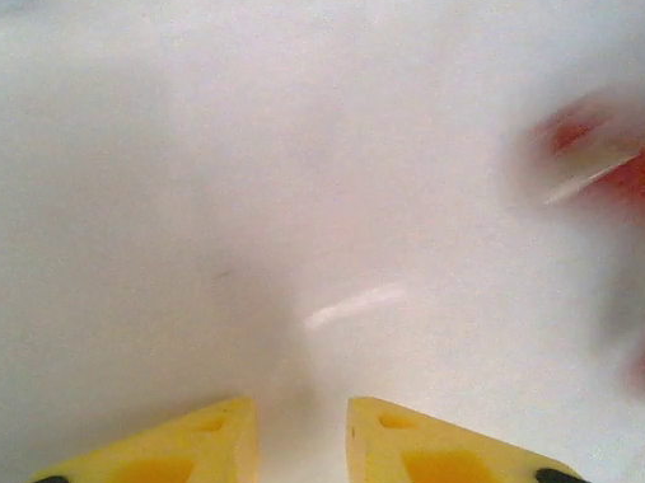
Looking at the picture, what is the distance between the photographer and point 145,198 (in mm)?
80

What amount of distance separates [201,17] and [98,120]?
2.3cm

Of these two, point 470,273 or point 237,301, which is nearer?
point 237,301

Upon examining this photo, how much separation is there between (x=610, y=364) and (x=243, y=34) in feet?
0.43

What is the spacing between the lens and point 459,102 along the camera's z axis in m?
0.10

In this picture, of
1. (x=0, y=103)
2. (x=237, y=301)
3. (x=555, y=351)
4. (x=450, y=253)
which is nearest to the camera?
(x=0, y=103)

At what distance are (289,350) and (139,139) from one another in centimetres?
4.8

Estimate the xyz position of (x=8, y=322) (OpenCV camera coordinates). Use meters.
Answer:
(-0.049, 0.012, 0.074)

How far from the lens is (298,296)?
9.6cm

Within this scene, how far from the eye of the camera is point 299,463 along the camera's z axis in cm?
10.3

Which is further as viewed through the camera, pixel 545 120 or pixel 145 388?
pixel 545 120

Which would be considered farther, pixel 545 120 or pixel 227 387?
pixel 545 120

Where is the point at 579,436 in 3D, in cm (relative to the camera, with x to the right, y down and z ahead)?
(7.2, 5.5, 14.4)

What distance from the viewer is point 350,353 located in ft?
0.34

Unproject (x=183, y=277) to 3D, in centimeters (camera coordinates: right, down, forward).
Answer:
(-2.4, 0.6, 8.5)

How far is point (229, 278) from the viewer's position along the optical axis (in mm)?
89

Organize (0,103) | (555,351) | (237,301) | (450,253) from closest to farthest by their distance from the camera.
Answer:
(0,103)
(237,301)
(450,253)
(555,351)

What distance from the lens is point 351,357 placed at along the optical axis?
10.4 cm

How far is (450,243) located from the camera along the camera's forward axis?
0.11 metres

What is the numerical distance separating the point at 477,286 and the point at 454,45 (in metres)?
0.05

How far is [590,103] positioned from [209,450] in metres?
0.11

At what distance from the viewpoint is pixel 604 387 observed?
145 millimetres
